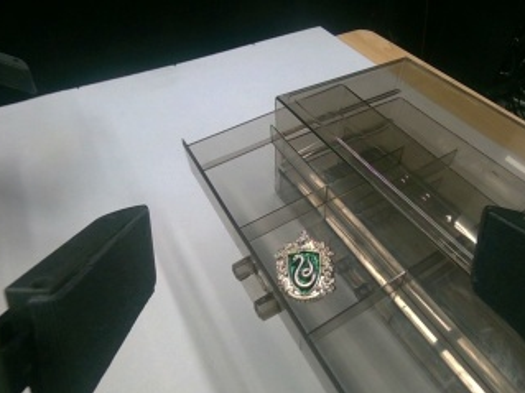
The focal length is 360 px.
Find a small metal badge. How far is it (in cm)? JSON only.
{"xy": [305, 263], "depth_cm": 19.8}
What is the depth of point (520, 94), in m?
1.587
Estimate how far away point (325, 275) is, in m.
0.195
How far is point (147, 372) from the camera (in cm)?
23.3
